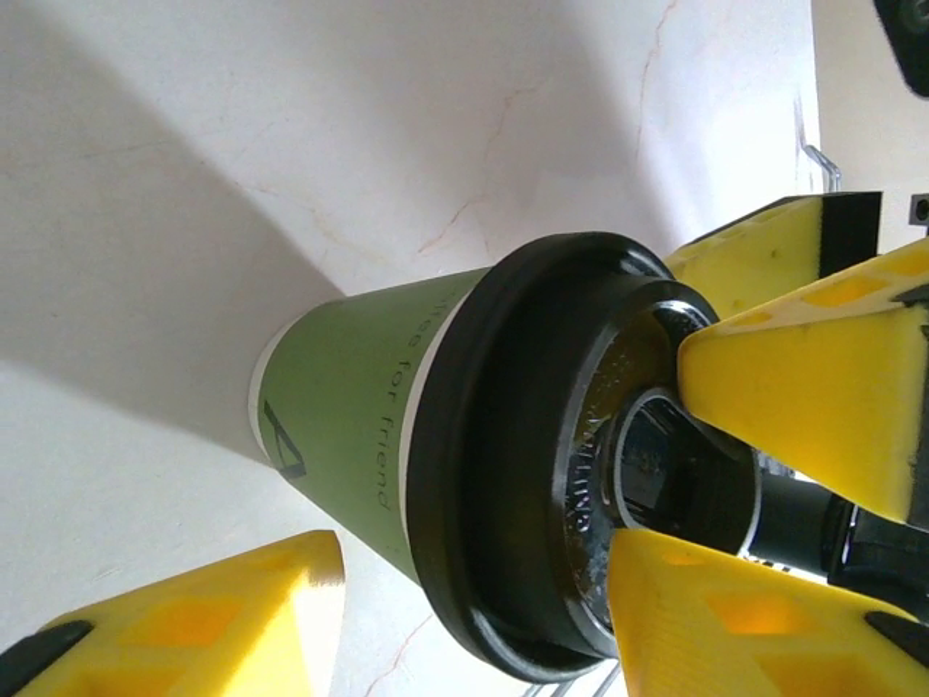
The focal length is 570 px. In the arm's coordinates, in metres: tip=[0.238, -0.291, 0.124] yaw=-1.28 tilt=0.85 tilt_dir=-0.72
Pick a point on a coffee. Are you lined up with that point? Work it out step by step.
Coffee: at (363, 420)
Going straight down, the gripper lands at: (474, 560)
Gap right in the image ≈ 0.000 m
Gap up in the image ≈ 0.020 m
Image right, in the arm's axes = (cos(yaw), sin(yaw)) = (cos(-1.28), sin(-1.28)) = (0.287, -0.958)
Image up, in the arm's axes = (-sin(yaw), cos(yaw)) = (0.958, 0.287)
Move = gap right × image right + gap up × image up = 0.000 × (0.287, -0.958) + 0.020 × (0.958, 0.287) = (0.019, 0.006) m
Goal = tip + move = (0.238, -0.291) + (0.019, 0.006) = (0.257, -0.285) m
Length of the move = √(0.019² + 0.006²) = 0.01992 m
Lined up (within 0.02 m)? 0.01992 < 0.02, so yes
